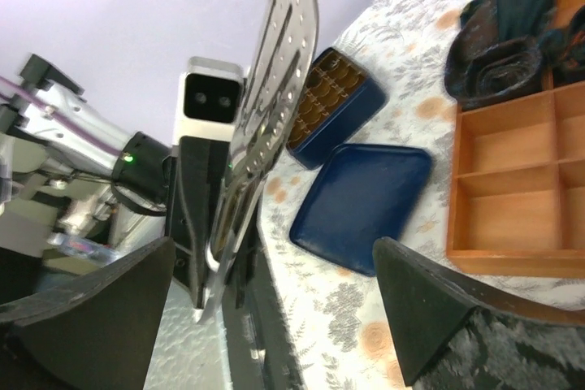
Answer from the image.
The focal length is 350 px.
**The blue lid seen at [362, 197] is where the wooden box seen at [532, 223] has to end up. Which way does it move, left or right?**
left

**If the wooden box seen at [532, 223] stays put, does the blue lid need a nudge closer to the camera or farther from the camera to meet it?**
closer

